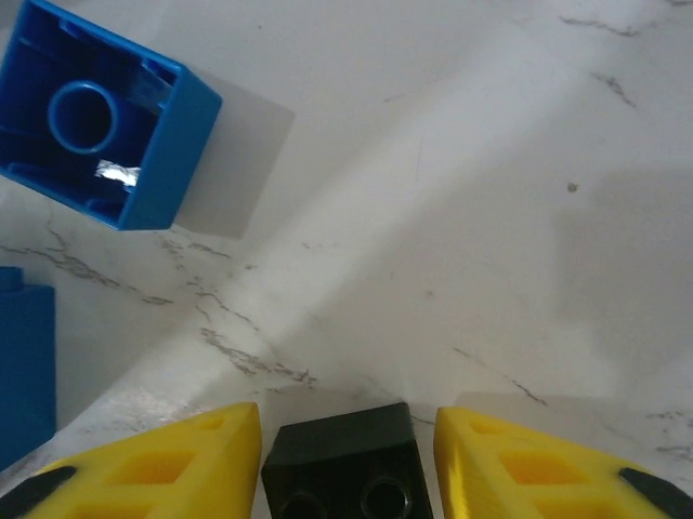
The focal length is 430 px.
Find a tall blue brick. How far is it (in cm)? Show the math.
Position in the image: (27, 305)
Edges: (28, 285), (28, 453)
Span in pixels = 453 − 285 = 168 px
Real span ≈ 3.9 cm
Depth = focal length × real span ÷ span in pixels = 430 × 3.9 ÷ 168 = 10.0 cm
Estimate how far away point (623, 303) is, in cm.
9.6
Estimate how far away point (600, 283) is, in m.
0.10
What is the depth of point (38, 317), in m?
0.10
